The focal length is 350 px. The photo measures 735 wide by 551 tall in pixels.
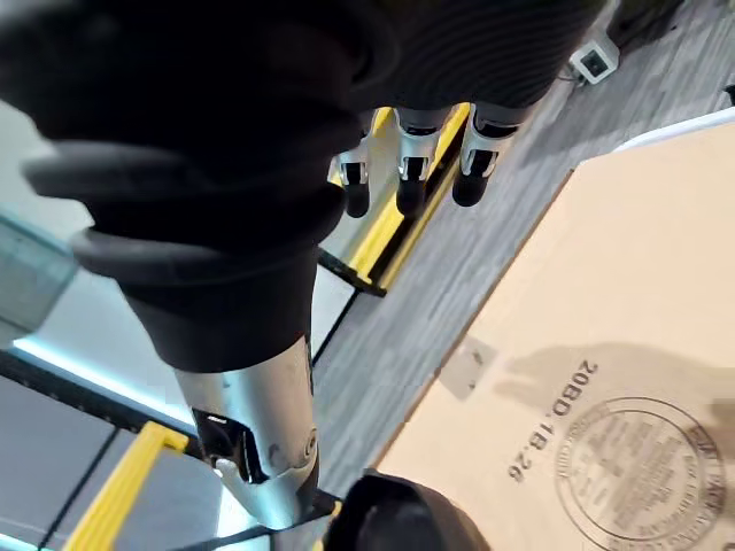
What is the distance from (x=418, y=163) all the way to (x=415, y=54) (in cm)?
9.3

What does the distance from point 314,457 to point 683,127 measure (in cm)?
36.6

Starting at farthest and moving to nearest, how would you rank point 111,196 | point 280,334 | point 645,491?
point 645,491 → point 280,334 → point 111,196

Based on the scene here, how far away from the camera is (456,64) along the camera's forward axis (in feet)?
0.211

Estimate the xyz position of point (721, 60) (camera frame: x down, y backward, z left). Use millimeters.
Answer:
(-589, -866, -941)

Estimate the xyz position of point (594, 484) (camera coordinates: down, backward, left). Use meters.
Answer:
(0.083, -0.144, -0.098)

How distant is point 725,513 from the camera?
107 mm

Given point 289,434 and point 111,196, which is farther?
point 289,434

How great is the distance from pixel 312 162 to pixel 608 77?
1726 mm

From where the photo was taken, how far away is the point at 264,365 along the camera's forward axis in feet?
0.229

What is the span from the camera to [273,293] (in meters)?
0.062

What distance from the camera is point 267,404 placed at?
0.076 m

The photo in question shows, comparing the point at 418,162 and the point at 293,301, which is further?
the point at 418,162

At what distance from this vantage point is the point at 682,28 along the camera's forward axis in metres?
1.055

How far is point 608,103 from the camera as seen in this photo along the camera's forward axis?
1.202 m

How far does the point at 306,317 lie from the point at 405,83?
1.99 inches

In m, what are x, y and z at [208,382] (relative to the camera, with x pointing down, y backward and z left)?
(0.019, -0.069, 0.030)

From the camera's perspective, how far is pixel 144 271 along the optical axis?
52 mm

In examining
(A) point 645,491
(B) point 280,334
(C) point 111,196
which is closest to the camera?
(C) point 111,196

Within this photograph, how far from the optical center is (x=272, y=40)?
42mm

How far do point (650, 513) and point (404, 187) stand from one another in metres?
0.160

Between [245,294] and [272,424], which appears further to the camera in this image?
[272,424]

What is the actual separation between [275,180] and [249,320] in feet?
0.085
